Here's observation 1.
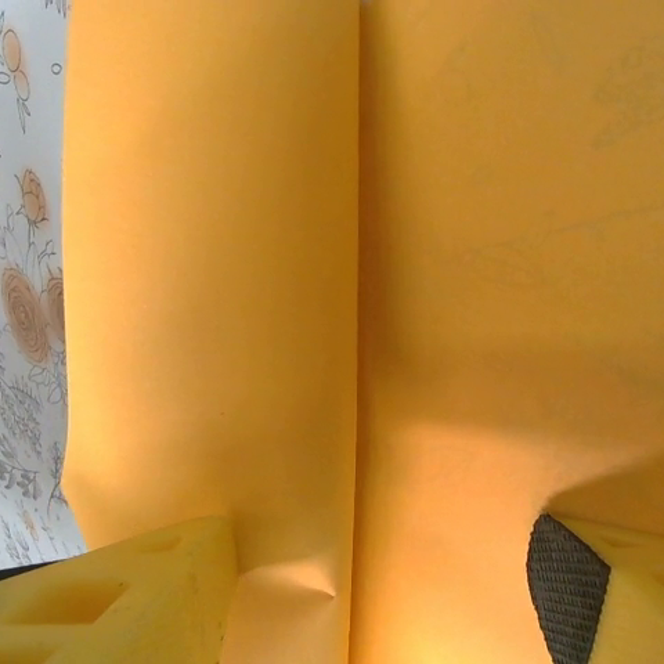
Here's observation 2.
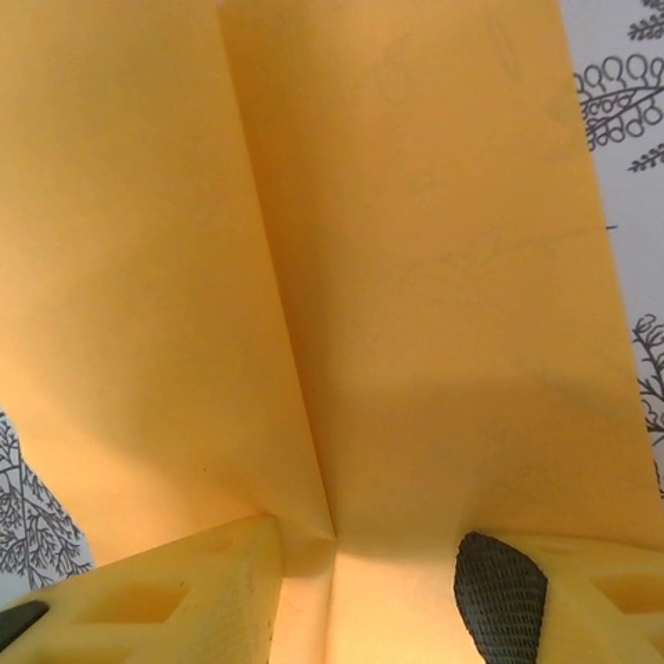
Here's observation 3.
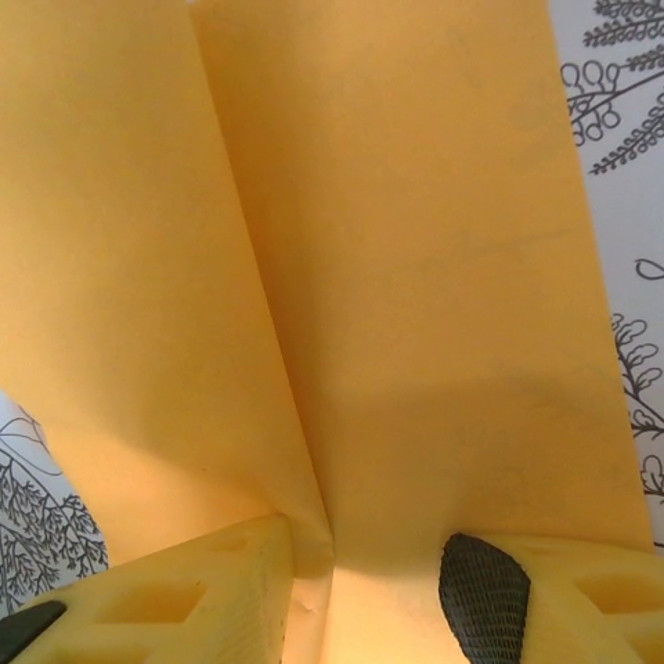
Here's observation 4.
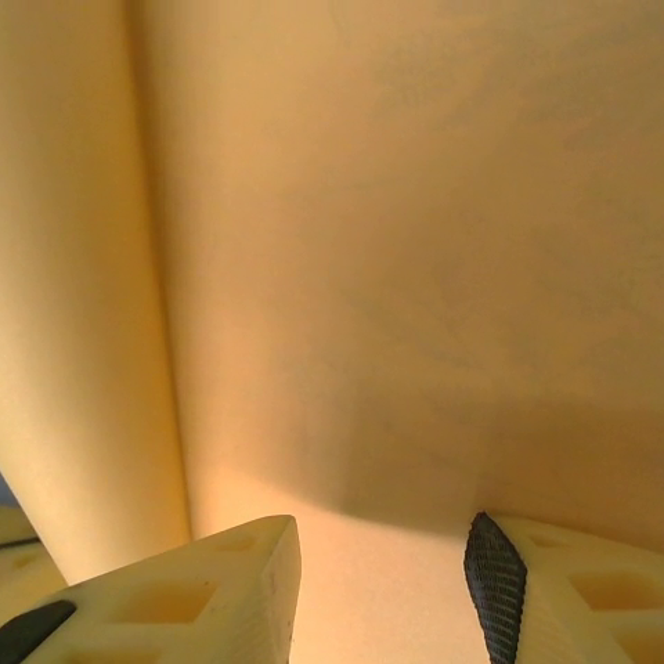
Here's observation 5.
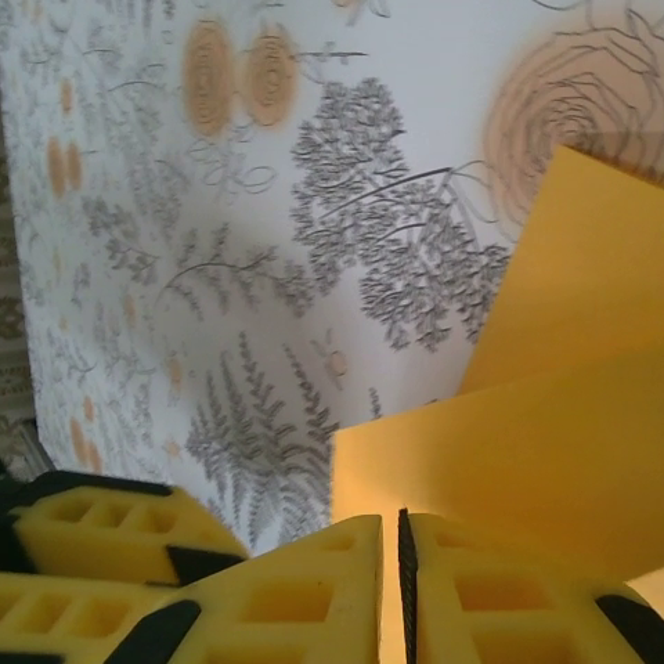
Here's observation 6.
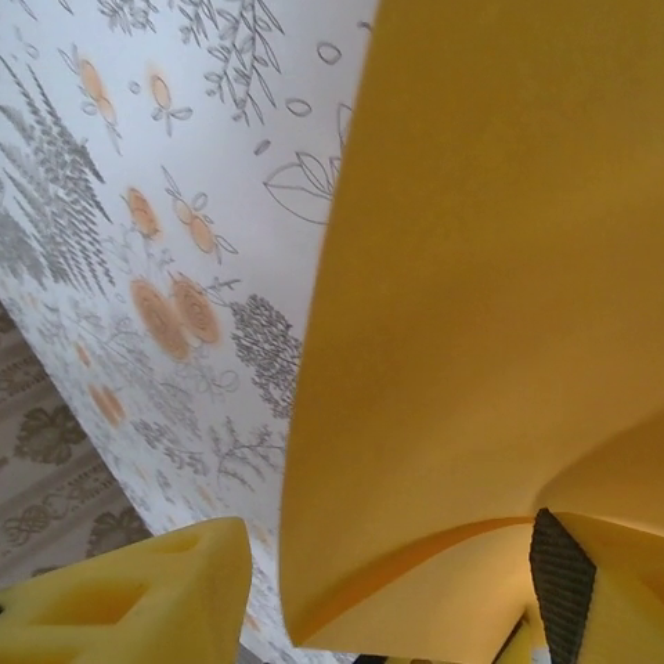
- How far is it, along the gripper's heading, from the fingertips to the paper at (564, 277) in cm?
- ~2 centimeters.
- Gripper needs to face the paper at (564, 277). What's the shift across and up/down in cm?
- Right by 3 centimeters, then up by 4 centimeters.
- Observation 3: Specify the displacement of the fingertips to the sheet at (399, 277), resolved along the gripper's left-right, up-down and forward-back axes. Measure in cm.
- Right by 0 centimeters, then up by 5 centimeters, then forward by 0 centimeters.
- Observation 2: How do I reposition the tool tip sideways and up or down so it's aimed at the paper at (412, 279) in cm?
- Right by 0 centimeters, then up by 5 centimeters.
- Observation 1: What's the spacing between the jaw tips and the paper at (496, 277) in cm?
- ~5 centimeters.
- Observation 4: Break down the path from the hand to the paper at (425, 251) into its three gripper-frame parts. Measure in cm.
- Right by 0 centimeters, then up by 5 centimeters, then forward by 1 centimeter.
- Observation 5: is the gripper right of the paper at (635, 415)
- No.
